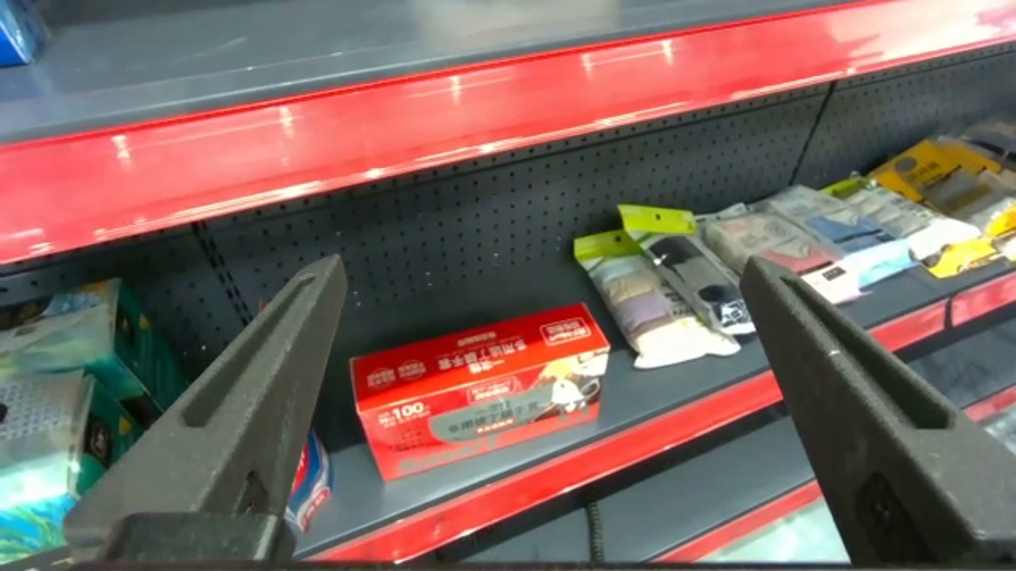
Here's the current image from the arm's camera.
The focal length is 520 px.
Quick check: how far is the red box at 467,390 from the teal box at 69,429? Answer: It's about 29.8 cm.
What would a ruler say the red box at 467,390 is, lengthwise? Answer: Around 23.5 cm long.
